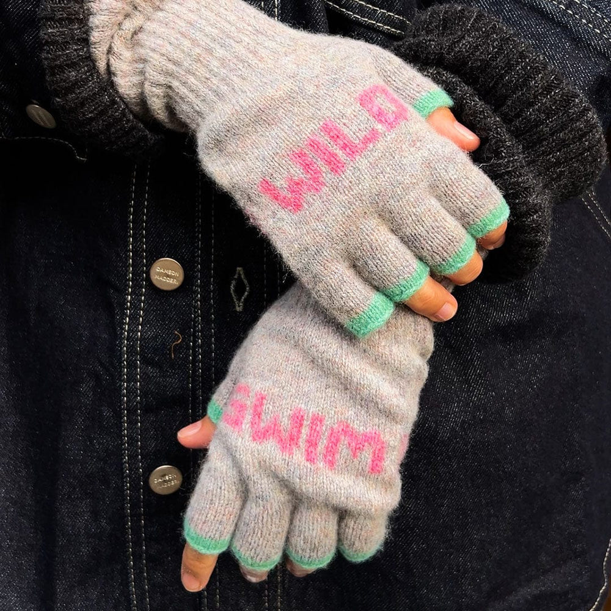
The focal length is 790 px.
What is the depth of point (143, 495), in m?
0.465
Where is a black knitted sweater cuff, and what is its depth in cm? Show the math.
Position in the image: (511, 121)
Endpoints: (453, 4), (543, 256)
Size in the image = sqrt((543 - 453)**2 + (256 - 4)**2) = 268 px
True size ~ 13.2 cm
Distance = focal length * true size / size in the image = 790 * 13.2 / 268 = 38.9 cm
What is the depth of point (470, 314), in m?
0.461
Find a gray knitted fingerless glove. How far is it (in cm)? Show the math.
Position in the image: (309, 437)
Endpoints: (243, 564), (402, 308)
Size in the image = sqrt((402 - 243)**2 + (564 - 308)**2) = 301 px
True size ~ 14.4 cm
Distance = focal length * true size / size in the image = 790 * 14.4 / 301 = 37.8 cm
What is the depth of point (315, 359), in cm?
38.0
